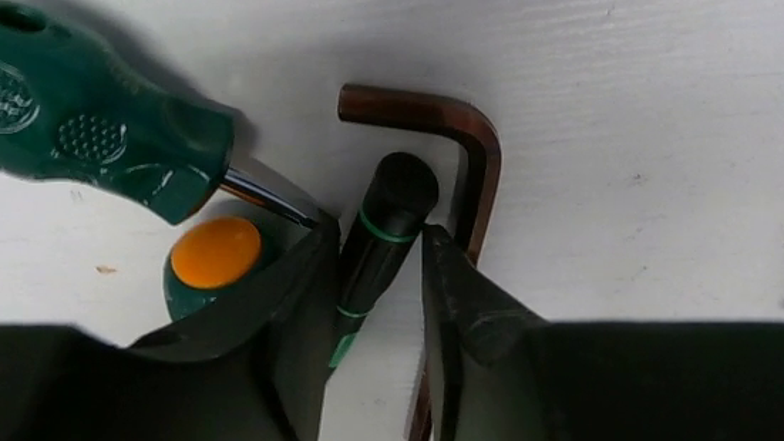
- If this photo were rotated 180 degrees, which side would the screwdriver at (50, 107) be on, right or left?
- Right.
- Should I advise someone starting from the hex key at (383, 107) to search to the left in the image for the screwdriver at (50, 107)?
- Yes.
